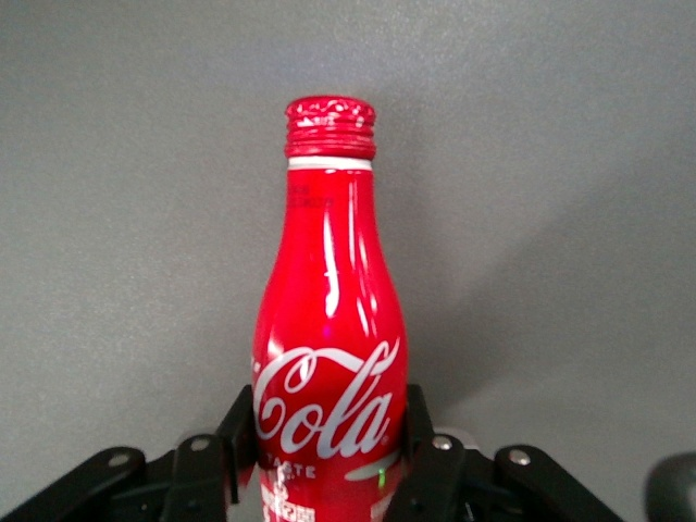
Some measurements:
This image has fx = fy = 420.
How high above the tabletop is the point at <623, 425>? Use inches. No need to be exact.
Relative to the tabletop, the height of the point at <623, 425> is 0 inches.
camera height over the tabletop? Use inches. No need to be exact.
The camera is 6 inches above the tabletop.
